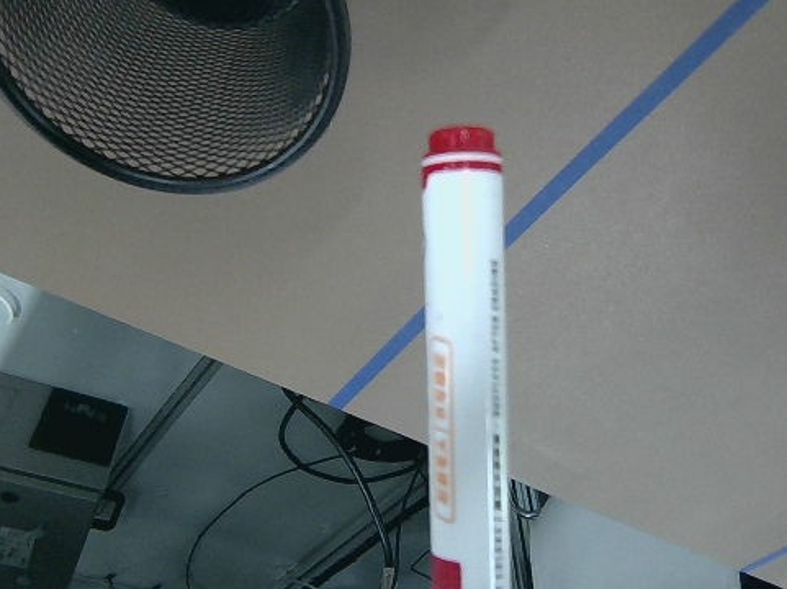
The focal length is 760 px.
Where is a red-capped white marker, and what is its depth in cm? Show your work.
Pixel: (462, 162)
Edges: (429, 417), (504, 415)
Apparent size = sqrt((504 - 429)^2 + (417 - 415)^2) = 75 px
Actual size ≈ 1.3 cm
Depth = focal length * actual size / apparent size = 760 * 1.3 / 75 = 13.2 cm
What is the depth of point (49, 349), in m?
1.480
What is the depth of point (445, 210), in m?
0.128
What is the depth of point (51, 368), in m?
1.519
